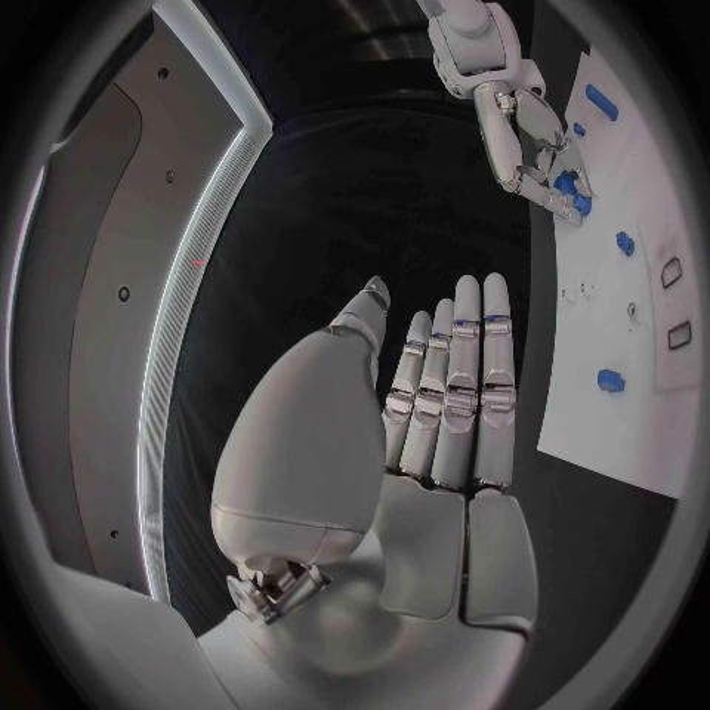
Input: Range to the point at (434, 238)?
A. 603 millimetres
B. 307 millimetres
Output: A
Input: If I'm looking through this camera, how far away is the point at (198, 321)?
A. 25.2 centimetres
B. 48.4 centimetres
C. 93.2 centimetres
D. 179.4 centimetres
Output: C
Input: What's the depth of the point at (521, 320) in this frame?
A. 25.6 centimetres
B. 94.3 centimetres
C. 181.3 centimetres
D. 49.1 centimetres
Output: D
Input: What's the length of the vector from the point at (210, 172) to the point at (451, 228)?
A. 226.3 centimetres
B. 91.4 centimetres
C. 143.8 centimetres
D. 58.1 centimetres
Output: C
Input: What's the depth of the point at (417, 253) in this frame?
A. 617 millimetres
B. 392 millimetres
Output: A
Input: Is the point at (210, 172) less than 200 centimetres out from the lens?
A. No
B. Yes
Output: B
